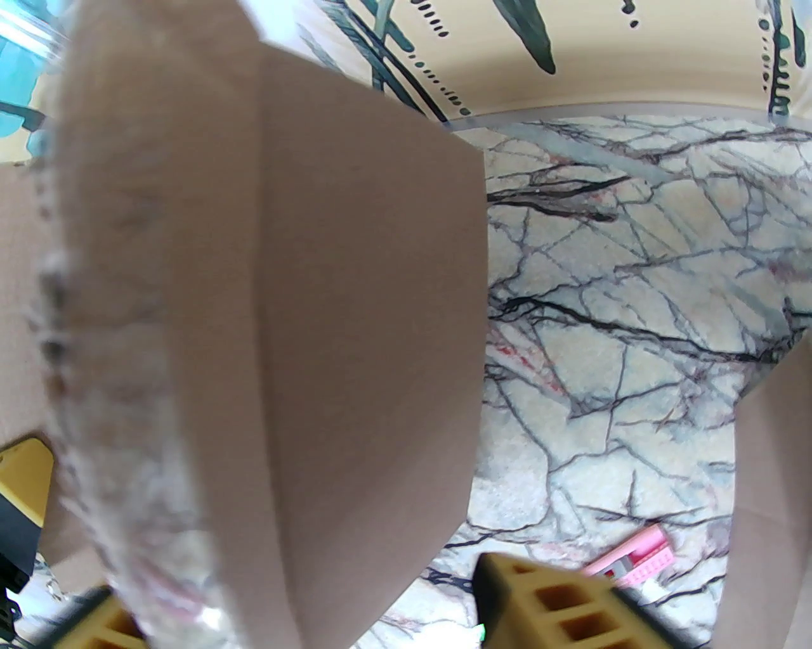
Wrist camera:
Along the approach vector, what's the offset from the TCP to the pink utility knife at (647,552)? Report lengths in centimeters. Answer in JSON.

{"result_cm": 5.2}

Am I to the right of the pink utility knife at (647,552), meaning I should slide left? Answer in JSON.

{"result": false}

